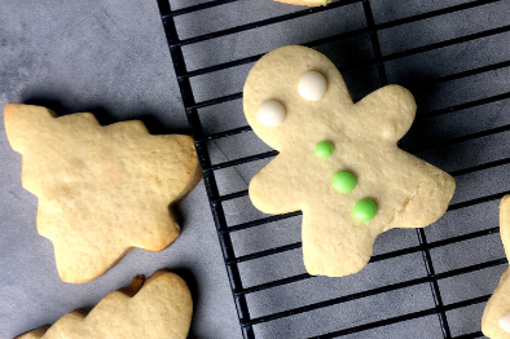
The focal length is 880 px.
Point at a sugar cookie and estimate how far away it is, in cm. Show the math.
Pixel: (339, 161)
Endpoints: (267, 54), (383, 230)
Span in the image = √((383 − 267)² + (230 − 54)²) = 211 px
Physical span ≈ 7.5 cm
Depth = focal length × physical span / span in the image = 880 × 7.5 / 211 = 31.3 cm
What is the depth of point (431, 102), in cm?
34.3
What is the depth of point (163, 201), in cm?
33.8
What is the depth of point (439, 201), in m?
0.316
